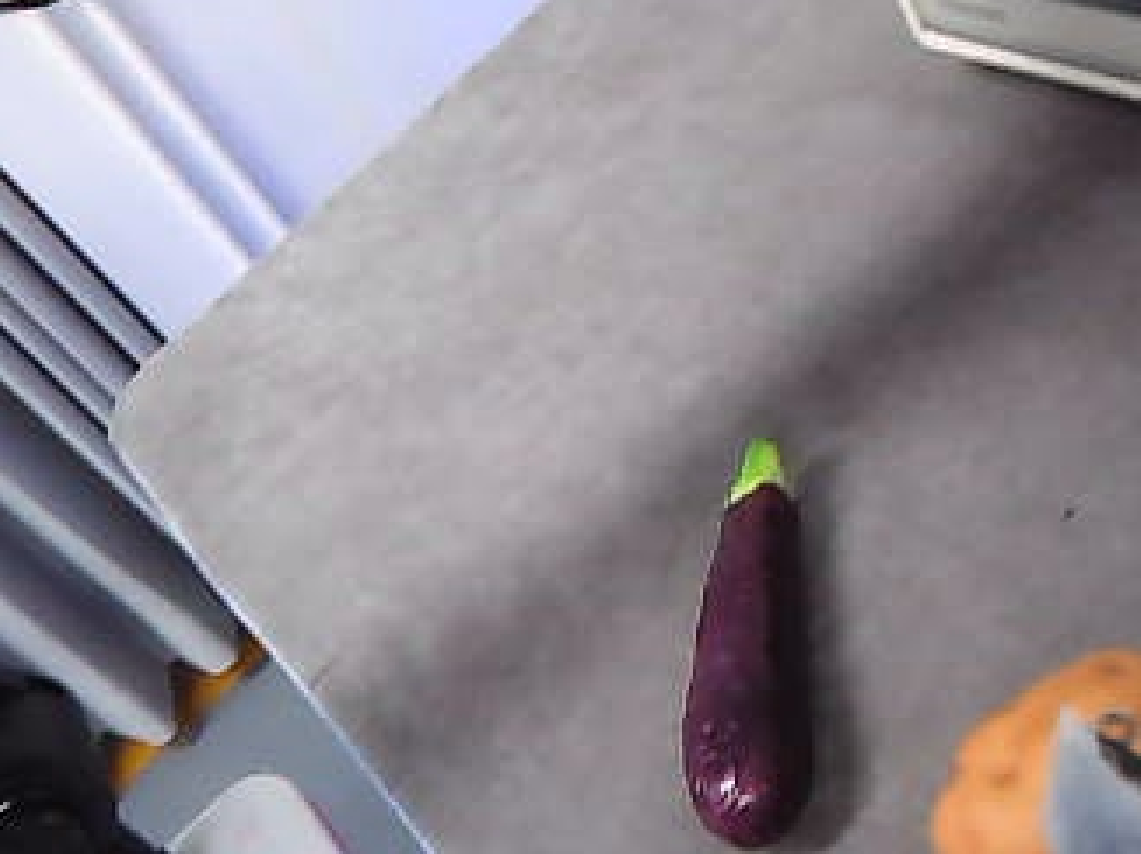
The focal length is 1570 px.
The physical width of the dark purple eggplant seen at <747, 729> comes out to 4.0 centimeters.
